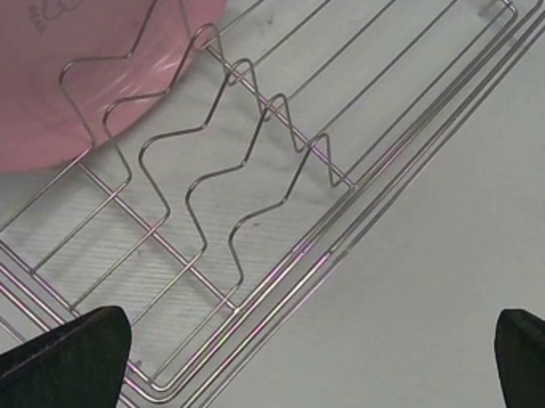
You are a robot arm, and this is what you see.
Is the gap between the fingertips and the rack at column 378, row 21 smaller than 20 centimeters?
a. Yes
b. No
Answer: b. No
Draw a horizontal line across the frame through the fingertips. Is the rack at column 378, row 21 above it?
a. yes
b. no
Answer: a. yes
